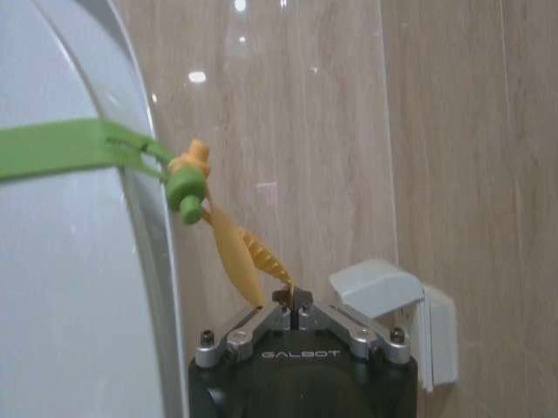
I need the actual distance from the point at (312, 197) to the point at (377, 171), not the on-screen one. About 14.9 cm, straight-line.
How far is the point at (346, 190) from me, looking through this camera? Roughly 61.5 cm from the viewpoint.
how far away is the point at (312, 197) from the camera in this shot Approximately 61.5 cm.
